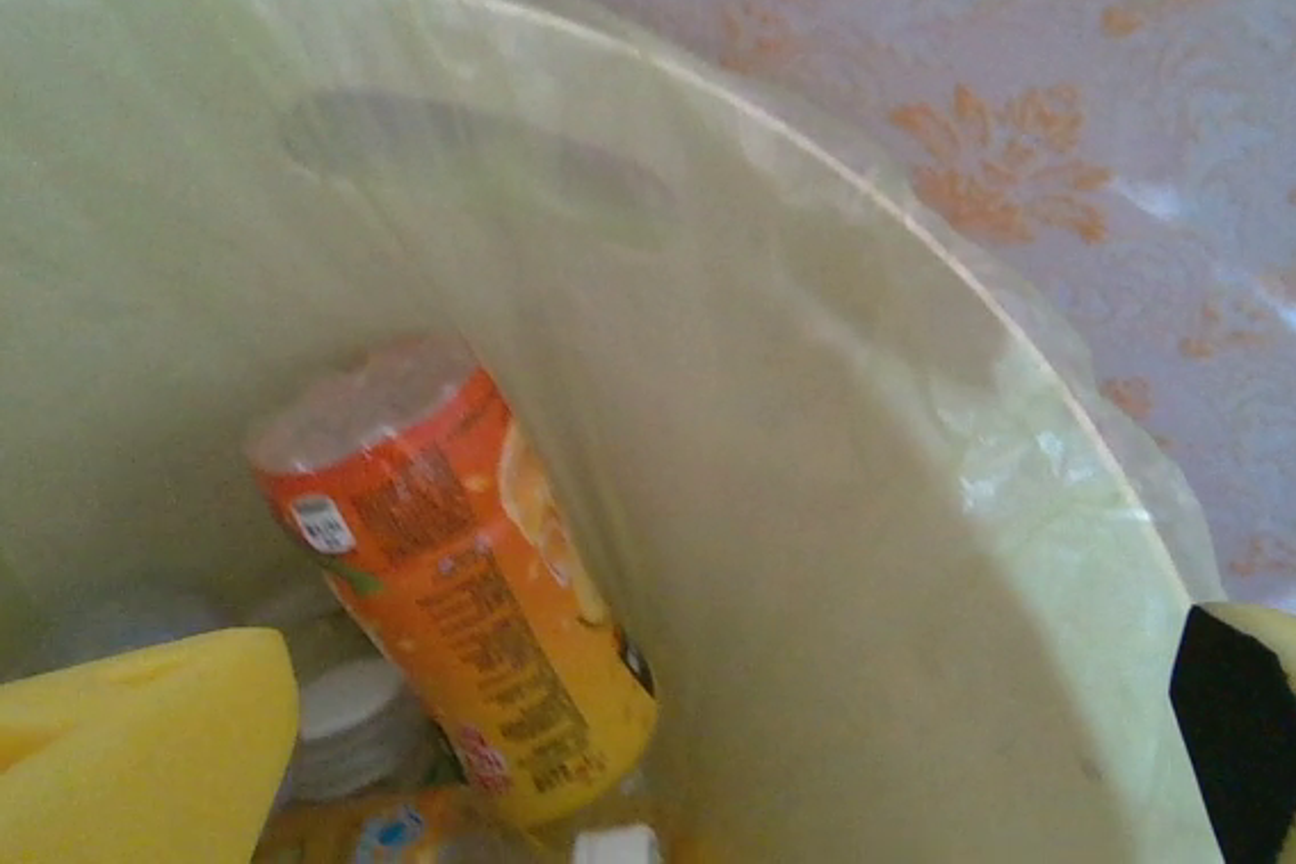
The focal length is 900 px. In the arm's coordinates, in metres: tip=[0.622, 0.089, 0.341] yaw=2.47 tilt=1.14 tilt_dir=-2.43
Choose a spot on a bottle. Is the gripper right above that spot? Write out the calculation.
Bottle: pixel (402, 475)
Going straight down, the gripper lands at: (486, 839)
Offset right in the picture ≈ -0.036 m
Offset up in the picture ≈ 0.063 m
Picture right, in the arm's axes = (cos(yaw), sin(yaw)) = (cos(2.47), sin(2.47)) = (-0.783, 0.622)
Picture up, in the arm's axes = (-sin(yaw), cos(yaw)) = (-0.622, -0.783)
Move = offset right × picture right + offset up × picture up = -0.036 × (-0.783, 0.622) + 0.063 × (-0.622, -0.783) = (-0.011, -0.072) m
New position = tip + move = (0.622, 0.089) + (-0.011, -0.072) = (0.611, 0.017) m
Length of the move = √((-0.011)² + (-0.072)²) = 0.073 m
Lined up (within 0.02 m)? 0.073 ≥ 0.02, so no
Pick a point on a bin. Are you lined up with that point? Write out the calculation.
Bin: pixel (904, 568)
Going straight down, the gripper lands at: (486, 839)
Offset right in the picture ≈ 0.070 m
Offset up in the picture ≈ 0.047 m
Picture right, in the arm's axes = (cos(yaw), sin(yaw)) = (cos(2.47), sin(2.47)) = (-0.783, 0.622)
Picture up, in the arm's axes = (-sin(yaw), cos(yaw)) = (-0.622, -0.783)
Move = offset right × picture right + offset up × picture up = 0.070 × (-0.783, 0.622) + 0.047 × (-0.622, -0.783) = (-0.084, 0.007) m
New position = tip + move = (0.622, 0.089) + (-0.084, 0.007) = (0.538, 0.096) m
Length of the move = √((-0.084)² + 0.007²) = 0.084 m
Lined up (within 0.02 m)? 0.084 ≥ 0.02, so no
